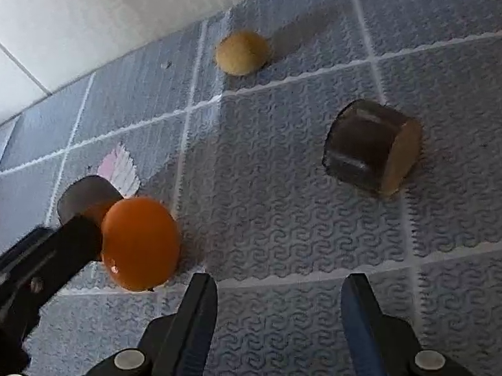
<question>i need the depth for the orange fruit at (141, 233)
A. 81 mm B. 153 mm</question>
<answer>B</answer>
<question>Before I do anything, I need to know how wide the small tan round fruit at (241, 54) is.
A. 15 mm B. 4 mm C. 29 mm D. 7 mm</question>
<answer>C</answer>
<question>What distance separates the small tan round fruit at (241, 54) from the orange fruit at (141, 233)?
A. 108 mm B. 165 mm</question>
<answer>A</answer>
